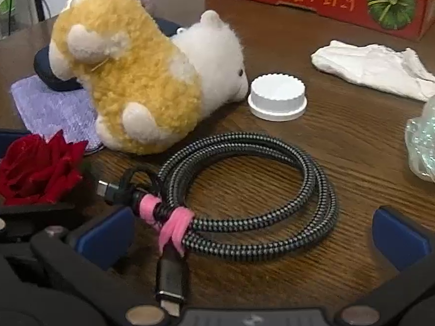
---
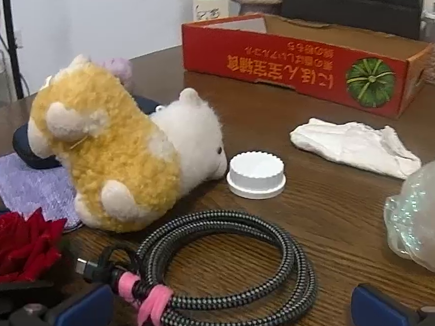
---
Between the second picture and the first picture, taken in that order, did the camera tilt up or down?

down

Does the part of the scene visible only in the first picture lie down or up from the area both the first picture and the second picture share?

down

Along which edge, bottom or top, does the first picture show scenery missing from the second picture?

bottom

